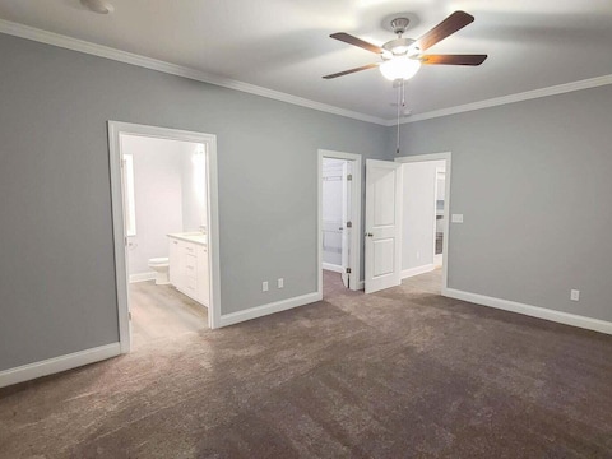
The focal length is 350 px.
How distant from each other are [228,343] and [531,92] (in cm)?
433

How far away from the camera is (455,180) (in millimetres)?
4730

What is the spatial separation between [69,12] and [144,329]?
9.61 feet

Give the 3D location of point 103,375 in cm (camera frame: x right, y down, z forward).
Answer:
(-161, 117, 288)

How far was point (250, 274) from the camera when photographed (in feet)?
13.4

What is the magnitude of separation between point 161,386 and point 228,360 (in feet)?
1.94

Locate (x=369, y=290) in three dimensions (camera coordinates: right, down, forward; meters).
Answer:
(0.94, 0.90, 5.12)

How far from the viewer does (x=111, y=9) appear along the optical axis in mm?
2340

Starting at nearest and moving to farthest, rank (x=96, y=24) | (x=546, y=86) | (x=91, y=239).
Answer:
1. (x=96, y=24)
2. (x=91, y=239)
3. (x=546, y=86)

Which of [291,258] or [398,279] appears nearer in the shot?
[291,258]

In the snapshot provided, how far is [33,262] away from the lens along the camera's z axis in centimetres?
279

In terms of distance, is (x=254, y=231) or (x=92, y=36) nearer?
(x=92, y=36)

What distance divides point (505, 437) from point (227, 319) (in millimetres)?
2778

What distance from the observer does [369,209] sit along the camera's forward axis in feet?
16.8

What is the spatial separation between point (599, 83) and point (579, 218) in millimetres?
1399

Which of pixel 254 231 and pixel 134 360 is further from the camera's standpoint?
pixel 254 231

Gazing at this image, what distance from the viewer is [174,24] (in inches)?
99.4

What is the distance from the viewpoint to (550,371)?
2.81 meters

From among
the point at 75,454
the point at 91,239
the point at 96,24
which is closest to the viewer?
the point at 75,454

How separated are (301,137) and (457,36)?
218 centimetres

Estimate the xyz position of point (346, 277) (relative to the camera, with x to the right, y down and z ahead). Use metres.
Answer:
(0.64, 0.75, 5.46)

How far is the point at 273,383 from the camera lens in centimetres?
273

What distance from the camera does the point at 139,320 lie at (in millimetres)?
4123
